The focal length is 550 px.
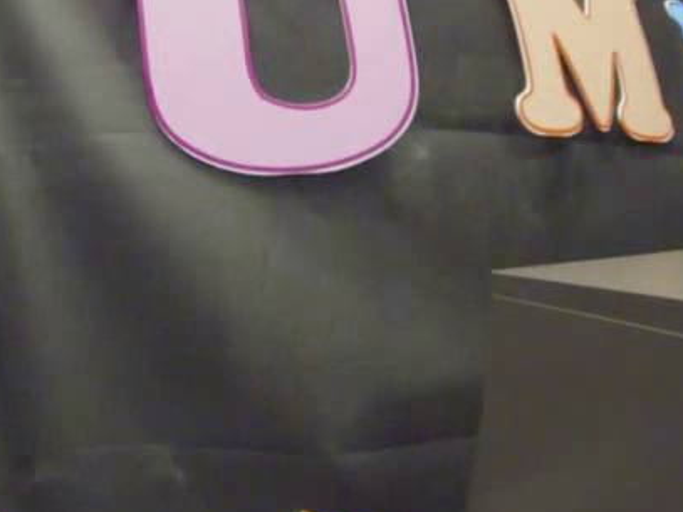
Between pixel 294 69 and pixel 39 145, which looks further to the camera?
pixel 294 69

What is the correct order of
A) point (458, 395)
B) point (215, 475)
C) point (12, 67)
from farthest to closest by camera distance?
1. point (458, 395)
2. point (215, 475)
3. point (12, 67)

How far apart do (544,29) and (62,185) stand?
529 mm

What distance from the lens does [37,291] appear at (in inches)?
15.62

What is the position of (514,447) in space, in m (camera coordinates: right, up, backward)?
(0.102, -0.113, -0.278)

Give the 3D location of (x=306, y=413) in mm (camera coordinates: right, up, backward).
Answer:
(-26, -161, -478)

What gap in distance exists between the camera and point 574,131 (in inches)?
21.47

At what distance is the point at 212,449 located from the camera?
45.9 centimetres

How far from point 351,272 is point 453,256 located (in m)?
0.10

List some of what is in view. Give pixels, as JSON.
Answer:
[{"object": "grey cabinet", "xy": [680, 432]}]

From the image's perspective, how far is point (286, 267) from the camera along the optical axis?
0.46 meters

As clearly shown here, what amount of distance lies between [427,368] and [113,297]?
29.4cm

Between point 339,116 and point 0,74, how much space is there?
294 mm

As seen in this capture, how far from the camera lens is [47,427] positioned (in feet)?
1.33

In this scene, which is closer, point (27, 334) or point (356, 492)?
point (27, 334)

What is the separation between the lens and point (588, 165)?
562 mm

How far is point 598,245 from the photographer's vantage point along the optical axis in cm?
57.1

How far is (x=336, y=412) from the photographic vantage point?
0.48 meters
